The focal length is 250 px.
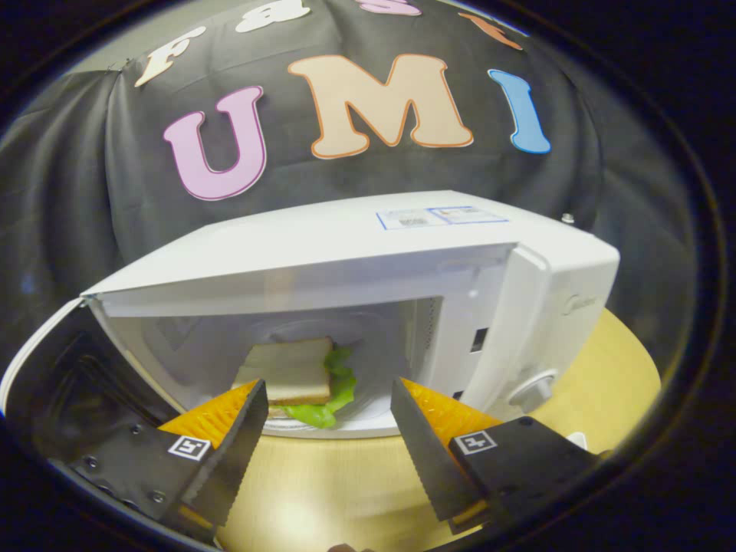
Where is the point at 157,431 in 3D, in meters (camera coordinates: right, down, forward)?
(-0.074, 0.067, 0.046)

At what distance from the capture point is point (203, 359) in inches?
10.88

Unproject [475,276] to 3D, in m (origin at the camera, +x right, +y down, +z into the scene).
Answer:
(0.059, 0.000, 0.125)

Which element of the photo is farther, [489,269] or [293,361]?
[293,361]

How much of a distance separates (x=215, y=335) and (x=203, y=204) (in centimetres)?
39.4

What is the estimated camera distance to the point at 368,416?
22.3 centimetres

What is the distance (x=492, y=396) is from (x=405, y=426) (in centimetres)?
8.7

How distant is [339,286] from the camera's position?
12.2 centimetres

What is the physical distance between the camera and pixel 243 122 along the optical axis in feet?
1.300

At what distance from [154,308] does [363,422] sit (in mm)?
231

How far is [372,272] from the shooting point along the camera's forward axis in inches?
4.73

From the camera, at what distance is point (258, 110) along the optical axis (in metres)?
0.387

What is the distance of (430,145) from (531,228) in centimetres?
42.2

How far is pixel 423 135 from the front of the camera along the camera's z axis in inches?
17.57

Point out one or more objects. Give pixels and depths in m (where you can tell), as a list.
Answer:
- sandwich [295, 376]: 0.241 m
- white plate [360, 406]: 0.237 m
- round knob [533, 389]
- microwave [364, 261]: 0.117 m

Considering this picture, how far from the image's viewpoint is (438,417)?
0.092 meters

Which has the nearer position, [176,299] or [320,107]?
[176,299]

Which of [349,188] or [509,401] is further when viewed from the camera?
[349,188]
